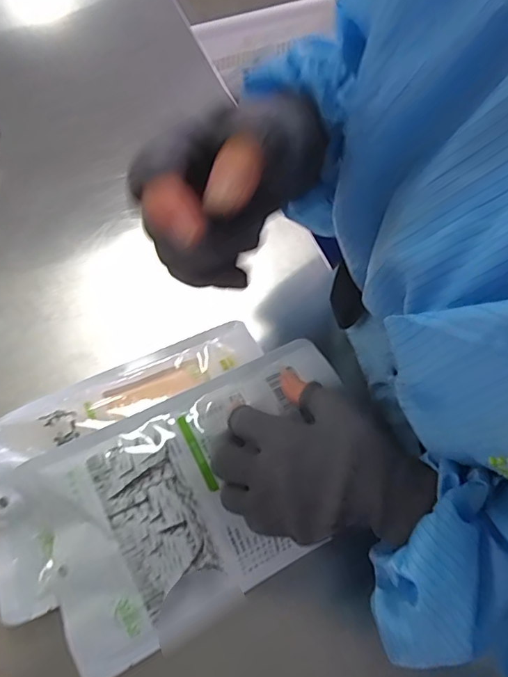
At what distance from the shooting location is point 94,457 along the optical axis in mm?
355

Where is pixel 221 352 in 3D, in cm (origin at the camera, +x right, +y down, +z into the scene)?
(-3.0, 1.2, 45.1)

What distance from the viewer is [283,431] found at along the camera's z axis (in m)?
0.34

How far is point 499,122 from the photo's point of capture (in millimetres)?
207

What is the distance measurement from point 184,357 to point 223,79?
95.7 centimetres

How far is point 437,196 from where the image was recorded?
23.8 centimetres

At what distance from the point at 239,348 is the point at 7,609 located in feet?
0.86

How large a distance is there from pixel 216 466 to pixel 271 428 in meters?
0.04

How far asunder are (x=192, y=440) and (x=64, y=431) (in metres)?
0.11

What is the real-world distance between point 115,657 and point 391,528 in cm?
20.9

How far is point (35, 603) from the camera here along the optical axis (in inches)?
13.90

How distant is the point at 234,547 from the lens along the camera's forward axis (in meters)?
0.37

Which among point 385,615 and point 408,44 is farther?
point 385,615

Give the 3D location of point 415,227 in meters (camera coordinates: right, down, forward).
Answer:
(0.082, -0.057, 0.252)

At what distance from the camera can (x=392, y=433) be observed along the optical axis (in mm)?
432

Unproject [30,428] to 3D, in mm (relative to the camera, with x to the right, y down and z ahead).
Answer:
(-178, 71, 391)

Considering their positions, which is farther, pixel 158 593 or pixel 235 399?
pixel 235 399

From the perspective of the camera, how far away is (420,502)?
31.6 centimetres

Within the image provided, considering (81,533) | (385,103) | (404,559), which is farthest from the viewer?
(81,533)

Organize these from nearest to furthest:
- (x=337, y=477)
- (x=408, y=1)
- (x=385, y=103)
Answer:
(x=408, y=1), (x=385, y=103), (x=337, y=477)

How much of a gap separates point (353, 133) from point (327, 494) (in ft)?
0.70

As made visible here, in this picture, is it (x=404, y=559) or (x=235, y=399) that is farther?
(x=235, y=399)

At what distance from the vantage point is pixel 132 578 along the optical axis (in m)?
0.34
